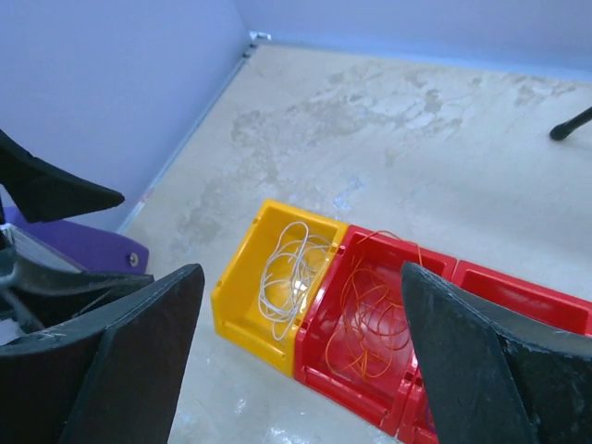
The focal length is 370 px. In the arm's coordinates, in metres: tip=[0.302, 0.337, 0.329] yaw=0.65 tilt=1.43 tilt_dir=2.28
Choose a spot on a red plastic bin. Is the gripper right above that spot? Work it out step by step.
Red plastic bin: pixel (375, 397)
Where the gripper would land: (395, 380)
Offset right in the picture ~ -0.020 m
Offset up in the picture ~ -0.018 m
Picture right, in the arm's axes = (cos(yaw), sin(yaw)) = (cos(0.65), sin(0.65)) = (0.796, 0.605)
Picture up, in the arm's axes = (-sin(yaw), cos(yaw)) = (-0.605, 0.796)
Move = offset right * picture right + offset up * picture up = -0.020 * (0.796, 0.605) + (-0.018) * (-0.605, 0.796) = (-0.005, -0.026) m
Target = tip + move = (0.302, 0.337) + (-0.005, -0.026) = (0.297, 0.311) m
Distance to move = sqrt((-0.005)**2 + (-0.026)**2) = 0.026 m
Lined up (within 0.02 m)? 0.026 >= 0.02, so no
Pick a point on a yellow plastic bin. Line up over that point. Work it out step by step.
Yellow plastic bin: pixel (239, 321)
Where the gripper would land: (395, 380)
Offset right in the picture ~ -0.187 m
Offset up in the picture ~ 0.076 m
Picture right, in the arm's axes = (cos(yaw), sin(yaw)) = (cos(0.65), sin(0.65)) = (0.796, 0.605)
Picture up, in the arm's axes = (-sin(yaw), cos(yaw)) = (-0.605, 0.796)
Move = offset right * picture right + offset up * picture up = -0.187 * (0.796, 0.605) + 0.076 * (-0.605, 0.796) = (-0.195, -0.053) m
Target = tip + move = (0.302, 0.337) + (-0.195, -0.053) = (0.107, 0.284) m
Distance to move = sqrt((-0.195)**2 + (-0.053)**2) = 0.202 m
Lined up already (within 0.02 m)? 0.202 >= 0.02, so no
